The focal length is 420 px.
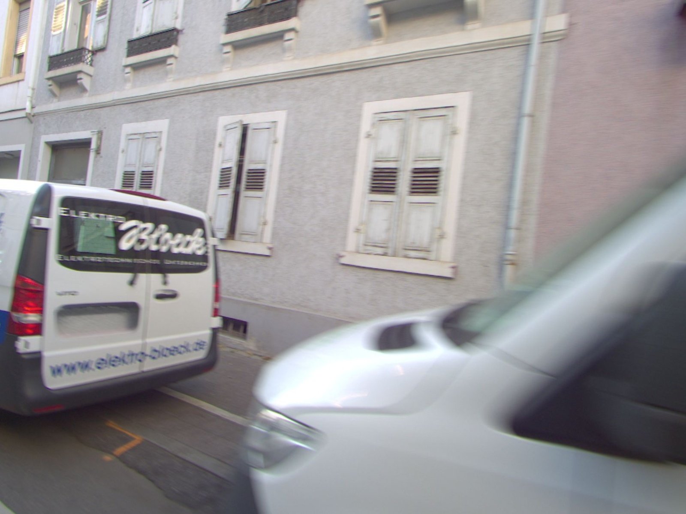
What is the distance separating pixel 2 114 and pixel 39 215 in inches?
424

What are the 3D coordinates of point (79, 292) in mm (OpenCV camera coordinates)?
(-1820, 237, 2806)

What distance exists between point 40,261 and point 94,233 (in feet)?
1.22

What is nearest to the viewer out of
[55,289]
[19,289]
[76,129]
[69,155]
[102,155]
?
[19,289]

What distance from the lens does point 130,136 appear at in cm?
792

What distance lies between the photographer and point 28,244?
8.52 feet

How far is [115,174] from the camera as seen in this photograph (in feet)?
26.4

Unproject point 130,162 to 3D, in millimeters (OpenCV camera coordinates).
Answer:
(-4069, -1738, 7861)

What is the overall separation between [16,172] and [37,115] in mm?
2134

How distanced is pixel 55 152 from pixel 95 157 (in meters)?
2.14

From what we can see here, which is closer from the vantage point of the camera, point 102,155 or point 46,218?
point 46,218

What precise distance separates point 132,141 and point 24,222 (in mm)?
5942

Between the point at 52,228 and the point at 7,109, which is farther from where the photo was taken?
the point at 7,109

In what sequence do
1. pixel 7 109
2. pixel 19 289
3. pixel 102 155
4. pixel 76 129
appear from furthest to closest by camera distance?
pixel 7 109 → pixel 76 129 → pixel 102 155 → pixel 19 289

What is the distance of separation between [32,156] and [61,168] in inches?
27.3

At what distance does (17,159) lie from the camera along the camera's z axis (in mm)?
10743

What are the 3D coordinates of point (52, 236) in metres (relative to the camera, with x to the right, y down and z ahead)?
(-1.93, -0.13, 2.68)

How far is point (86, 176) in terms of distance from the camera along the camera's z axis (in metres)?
8.46

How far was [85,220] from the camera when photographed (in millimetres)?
2825

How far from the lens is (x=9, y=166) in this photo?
1099 centimetres

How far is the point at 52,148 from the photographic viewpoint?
9561mm

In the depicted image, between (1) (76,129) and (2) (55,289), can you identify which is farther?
(1) (76,129)

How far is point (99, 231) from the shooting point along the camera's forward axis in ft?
9.83
